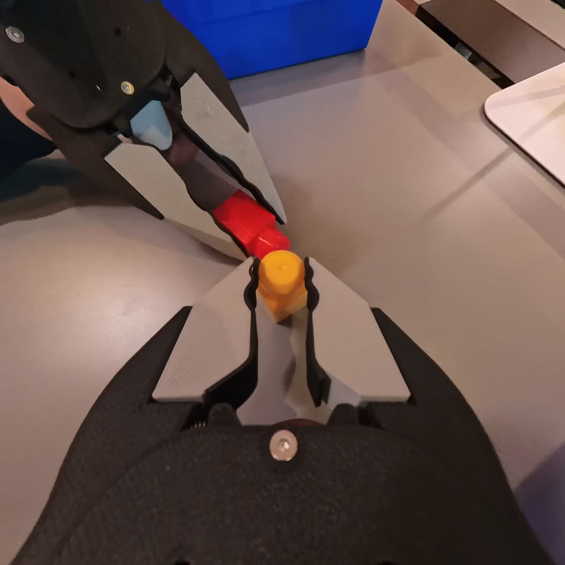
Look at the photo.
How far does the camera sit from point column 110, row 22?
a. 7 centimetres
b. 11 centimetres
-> b. 11 centimetres
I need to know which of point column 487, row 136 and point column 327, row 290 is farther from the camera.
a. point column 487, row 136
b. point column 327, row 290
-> a. point column 487, row 136
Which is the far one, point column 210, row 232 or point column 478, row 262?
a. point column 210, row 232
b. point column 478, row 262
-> b. point column 478, row 262
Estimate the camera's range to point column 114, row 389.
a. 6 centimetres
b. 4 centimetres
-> a. 6 centimetres
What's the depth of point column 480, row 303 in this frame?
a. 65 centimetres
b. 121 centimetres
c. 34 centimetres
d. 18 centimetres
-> d. 18 centimetres
